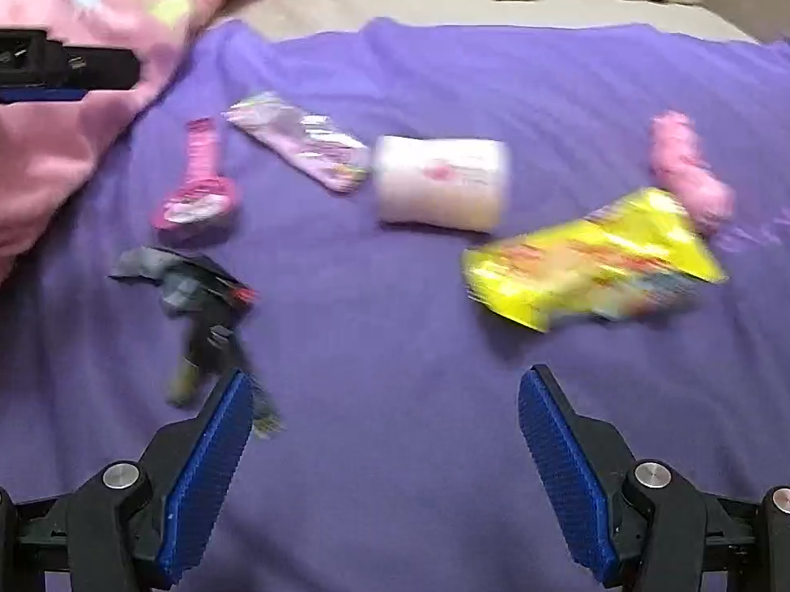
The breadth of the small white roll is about 1.9 inches.
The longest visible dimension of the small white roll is 2.8 inches.
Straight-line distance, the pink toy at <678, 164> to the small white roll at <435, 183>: 6.9 inches.
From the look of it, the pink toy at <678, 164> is 11.5 inches from the camera.
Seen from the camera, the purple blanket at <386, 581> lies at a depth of 5.5 inches.
